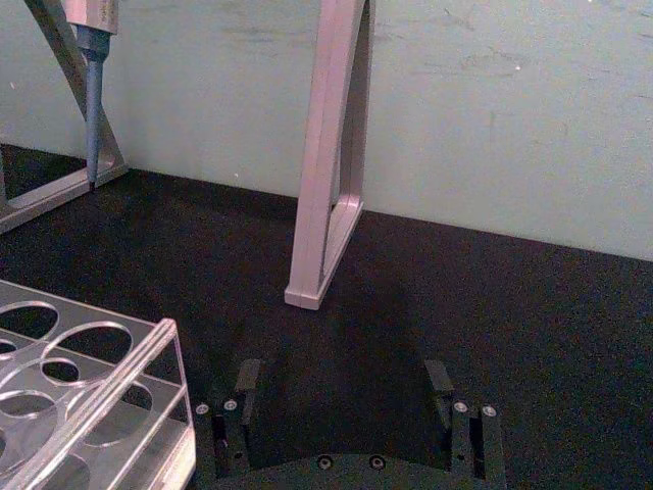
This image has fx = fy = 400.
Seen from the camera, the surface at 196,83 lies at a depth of 41.8 cm.
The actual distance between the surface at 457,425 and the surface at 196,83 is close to 40.7 cm.
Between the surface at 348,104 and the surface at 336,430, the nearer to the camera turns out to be the surface at 336,430.
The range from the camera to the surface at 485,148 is 37.2 cm.
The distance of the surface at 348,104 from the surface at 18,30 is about 39.4 cm.
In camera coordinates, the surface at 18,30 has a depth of 44.4 cm.
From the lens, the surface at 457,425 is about 13.2 cm away.
